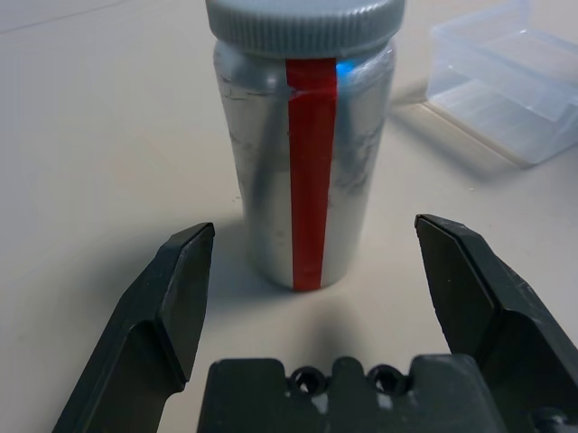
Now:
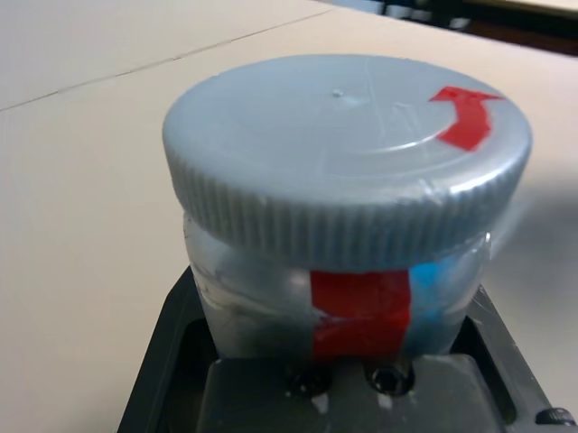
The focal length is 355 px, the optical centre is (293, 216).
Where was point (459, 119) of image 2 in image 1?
out of view
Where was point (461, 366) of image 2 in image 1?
on the gripper
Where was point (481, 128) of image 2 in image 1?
out of view
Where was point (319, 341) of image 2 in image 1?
moved
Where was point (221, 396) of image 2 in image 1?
on the gripper
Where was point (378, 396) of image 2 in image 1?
on the gripper
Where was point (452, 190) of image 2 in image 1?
moved
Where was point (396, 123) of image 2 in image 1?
out of view
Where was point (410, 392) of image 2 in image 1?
on the gripper
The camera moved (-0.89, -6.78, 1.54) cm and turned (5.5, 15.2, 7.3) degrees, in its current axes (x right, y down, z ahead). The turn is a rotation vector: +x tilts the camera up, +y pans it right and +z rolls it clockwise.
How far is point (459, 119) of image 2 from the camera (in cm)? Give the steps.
In image 1: out of view, so can't triangulate
Depth by eye ~ 6.3 cm
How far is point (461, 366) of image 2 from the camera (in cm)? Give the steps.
In image 1: it moves with the camera, so can't triangulate
Depth by eye ~ 6.1 cm
